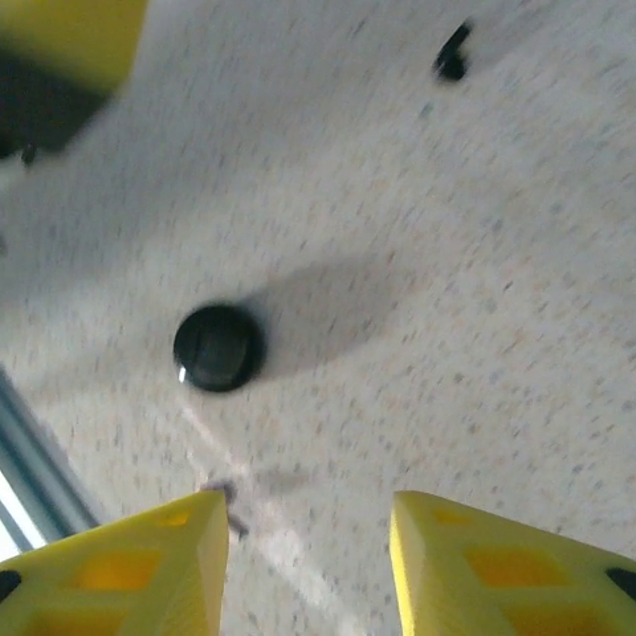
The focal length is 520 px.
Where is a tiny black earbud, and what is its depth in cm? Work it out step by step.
Position in the image: (452, 53)
Opposite edges: (444, 78), (469, 27)
Size in pixels = √((469 − 444)² + (78 − 27)²) = 57 px
True size ≈ 3.0 cm
Depth = focal length × true size ÷ size in pixels = 520 × 3.0 ÷ 57 = 27.4 cm
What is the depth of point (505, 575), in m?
0.07
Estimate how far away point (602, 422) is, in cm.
22.2
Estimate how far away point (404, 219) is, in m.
0.26
